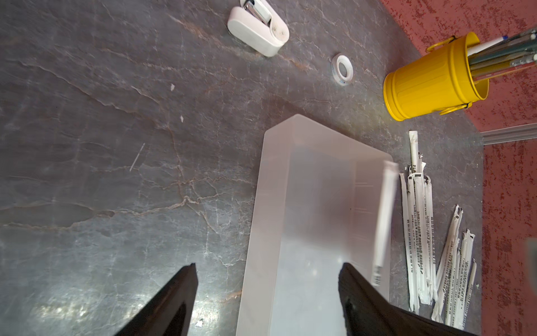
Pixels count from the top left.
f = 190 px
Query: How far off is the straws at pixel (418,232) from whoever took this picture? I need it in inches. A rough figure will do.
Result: roughly 15 in
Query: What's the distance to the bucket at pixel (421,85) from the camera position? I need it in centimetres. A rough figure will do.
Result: roughly 31 cm
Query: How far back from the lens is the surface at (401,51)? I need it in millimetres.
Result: roughly 411 mm
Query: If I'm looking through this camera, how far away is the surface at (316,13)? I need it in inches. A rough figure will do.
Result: roughly 11 in
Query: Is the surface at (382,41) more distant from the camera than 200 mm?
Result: yes
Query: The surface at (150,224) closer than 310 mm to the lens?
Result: yes
